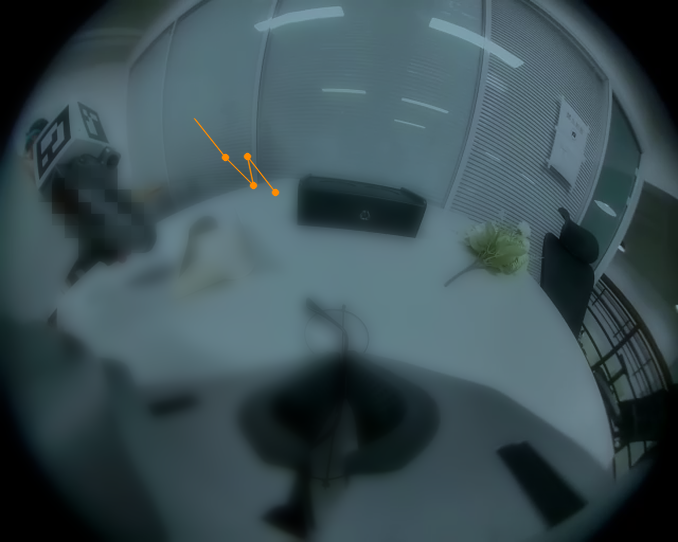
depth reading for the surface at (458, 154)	58.5cm
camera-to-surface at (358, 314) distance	15.4cm
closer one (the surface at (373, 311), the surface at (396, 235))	the surface at (373, 311)
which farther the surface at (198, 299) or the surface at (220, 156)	the surface at (220, 156)
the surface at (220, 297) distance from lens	14.4cm
